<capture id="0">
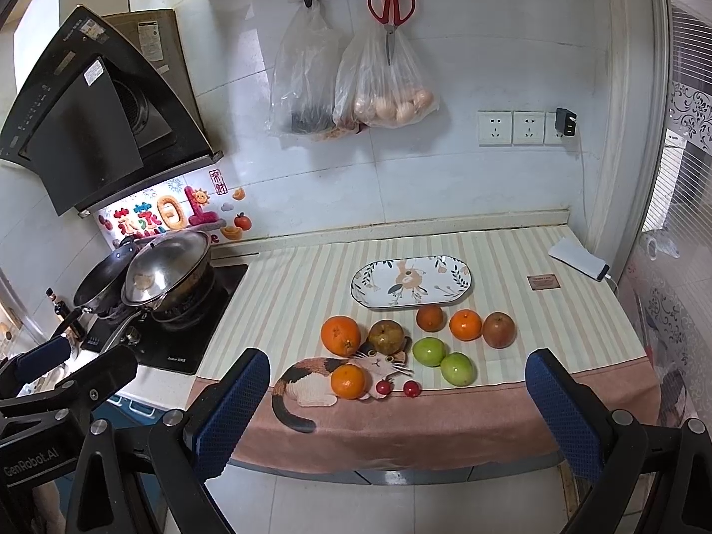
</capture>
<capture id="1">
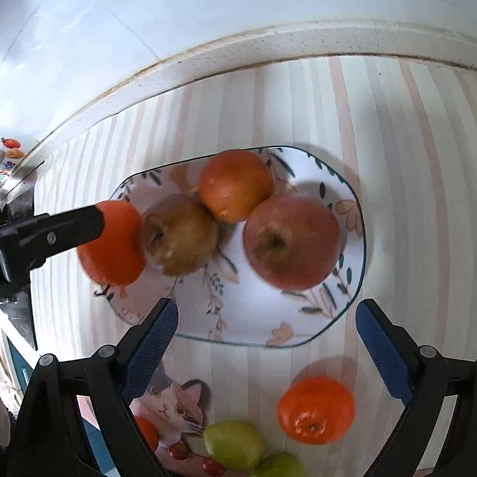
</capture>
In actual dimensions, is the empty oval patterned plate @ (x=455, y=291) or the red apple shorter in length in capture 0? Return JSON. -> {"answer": "red apple"}
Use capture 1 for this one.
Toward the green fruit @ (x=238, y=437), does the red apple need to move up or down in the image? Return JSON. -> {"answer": "down"}
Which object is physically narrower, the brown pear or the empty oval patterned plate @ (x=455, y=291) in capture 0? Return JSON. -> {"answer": "brown pear"}
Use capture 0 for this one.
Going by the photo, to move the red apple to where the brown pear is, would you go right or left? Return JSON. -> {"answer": "left"}
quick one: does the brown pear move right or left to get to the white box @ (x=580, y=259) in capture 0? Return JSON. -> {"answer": "right"}
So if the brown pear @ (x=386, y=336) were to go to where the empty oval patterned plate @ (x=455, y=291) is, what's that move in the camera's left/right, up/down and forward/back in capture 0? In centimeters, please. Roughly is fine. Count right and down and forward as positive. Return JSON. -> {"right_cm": 15, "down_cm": -7, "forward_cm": 12}
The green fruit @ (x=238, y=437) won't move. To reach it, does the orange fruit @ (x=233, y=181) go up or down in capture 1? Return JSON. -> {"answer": "down"}
